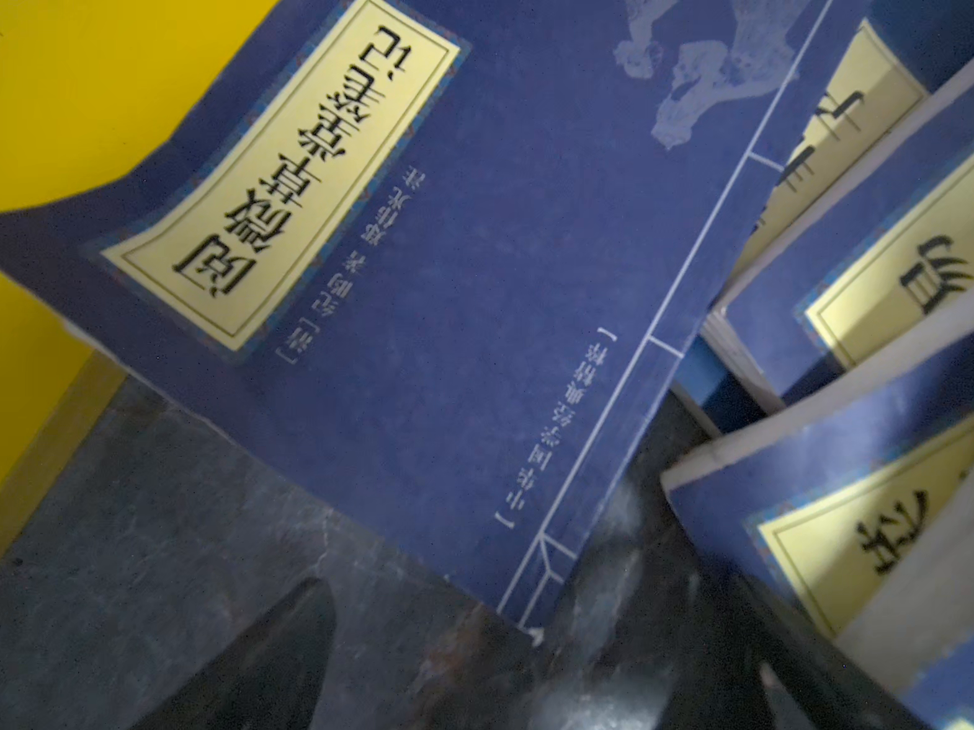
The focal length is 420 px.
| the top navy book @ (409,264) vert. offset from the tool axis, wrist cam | Up by 63 millimeters. |
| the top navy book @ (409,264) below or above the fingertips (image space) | Above. |
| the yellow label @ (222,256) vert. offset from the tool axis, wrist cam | Up by 65 millimeters. |
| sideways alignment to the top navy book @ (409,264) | Left by 26 millimeters. |
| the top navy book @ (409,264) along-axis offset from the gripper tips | 41 millimeters. |
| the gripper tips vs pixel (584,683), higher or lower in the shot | Higher. |
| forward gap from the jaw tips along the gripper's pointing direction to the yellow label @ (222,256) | 39 millimeters. |
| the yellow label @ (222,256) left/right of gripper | Left. |
